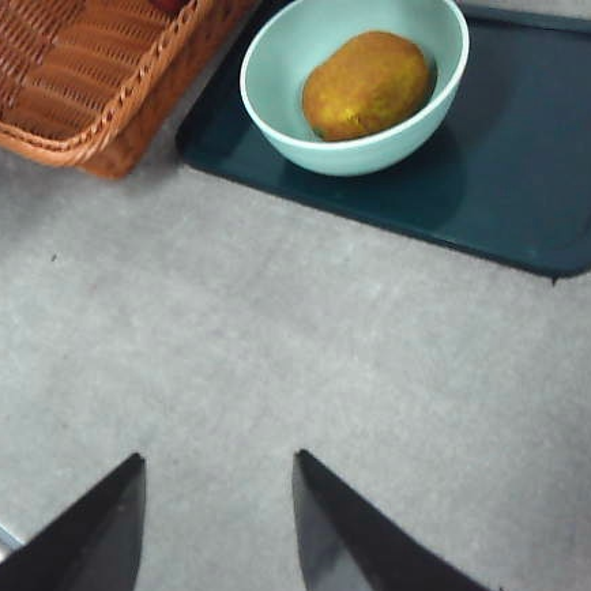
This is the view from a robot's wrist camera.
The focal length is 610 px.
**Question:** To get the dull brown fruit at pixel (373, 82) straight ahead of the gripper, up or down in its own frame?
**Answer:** It's up.

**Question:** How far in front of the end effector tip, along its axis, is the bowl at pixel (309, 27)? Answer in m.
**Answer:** Around 0.31 meters forward.

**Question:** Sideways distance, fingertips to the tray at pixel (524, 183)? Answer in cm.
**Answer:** Close to 16 centimeters to the right.

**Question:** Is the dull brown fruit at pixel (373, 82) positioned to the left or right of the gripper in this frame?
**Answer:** Right, no doubt.

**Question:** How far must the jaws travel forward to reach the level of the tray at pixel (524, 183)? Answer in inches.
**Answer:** Something like 9 inches.

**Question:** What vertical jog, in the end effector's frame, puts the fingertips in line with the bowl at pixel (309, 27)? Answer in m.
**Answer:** In the tool frame, the vertical correction needed to align with the bowl at pixel (309, 27) is 0.10 meters up.

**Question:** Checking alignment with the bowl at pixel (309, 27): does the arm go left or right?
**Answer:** Right.

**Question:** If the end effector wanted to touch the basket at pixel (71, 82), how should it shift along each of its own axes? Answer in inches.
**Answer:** The gripper should go 4 inches to the left, 3 inches up and 16 inches forward.

